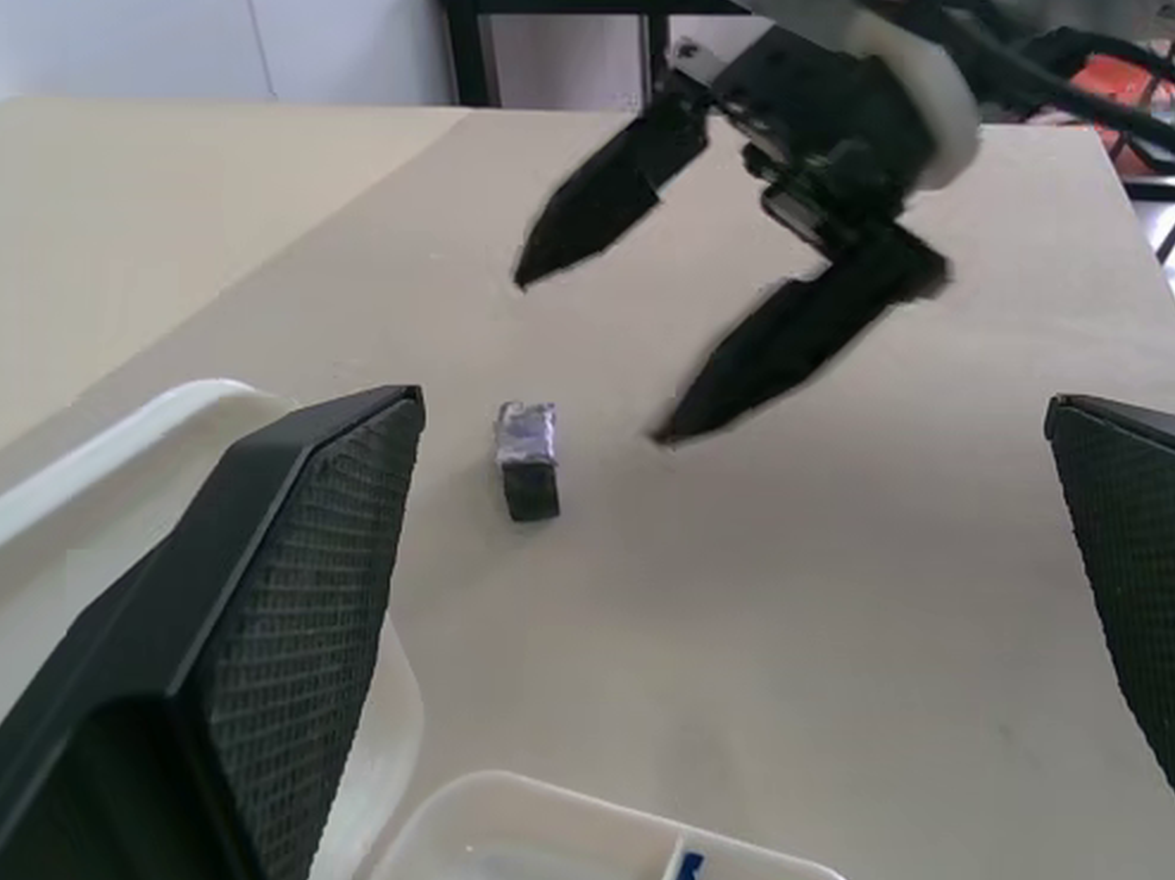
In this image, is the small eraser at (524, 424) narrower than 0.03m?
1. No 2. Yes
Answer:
2
